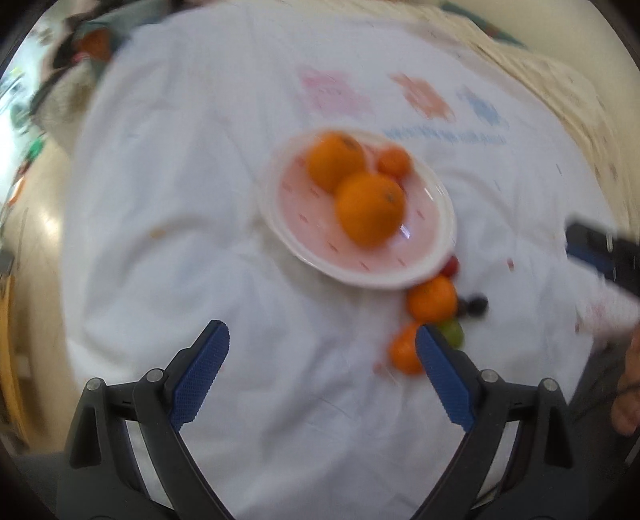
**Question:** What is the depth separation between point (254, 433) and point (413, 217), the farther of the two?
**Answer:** Approx. 11.0 cm

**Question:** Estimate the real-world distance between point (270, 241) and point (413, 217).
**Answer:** Approx. 15.3 cm

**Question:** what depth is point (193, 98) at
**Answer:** Approx. 26.4 cm

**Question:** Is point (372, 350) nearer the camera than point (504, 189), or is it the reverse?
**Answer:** Point (372, 350)

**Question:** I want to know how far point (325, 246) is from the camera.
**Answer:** Approx. 21.8 cm

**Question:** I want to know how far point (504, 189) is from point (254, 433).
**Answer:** Approx. 42.0 cm

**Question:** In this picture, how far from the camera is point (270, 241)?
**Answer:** Approx. 20.9 cm

